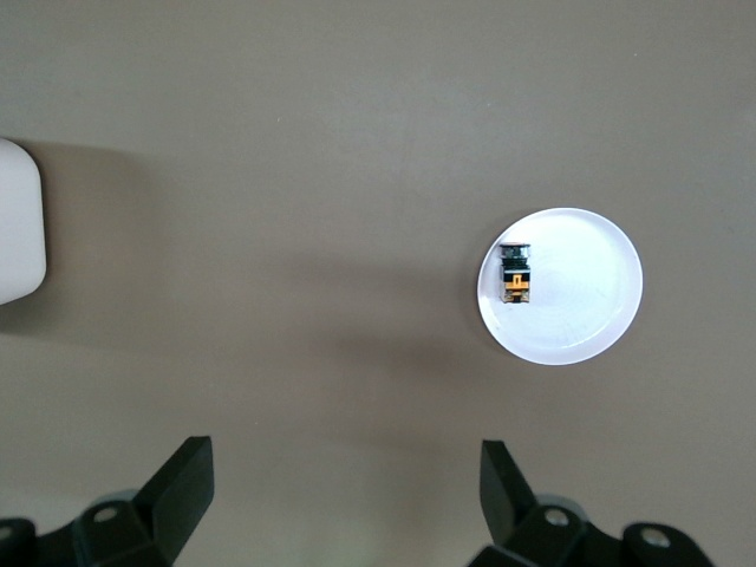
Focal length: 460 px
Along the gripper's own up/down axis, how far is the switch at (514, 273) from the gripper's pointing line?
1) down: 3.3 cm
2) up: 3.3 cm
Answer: 2)
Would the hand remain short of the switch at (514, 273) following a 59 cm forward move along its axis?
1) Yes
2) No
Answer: 2)
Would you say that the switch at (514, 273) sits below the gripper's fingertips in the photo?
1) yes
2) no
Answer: 2)
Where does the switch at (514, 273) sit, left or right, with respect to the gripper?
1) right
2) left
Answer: 1)
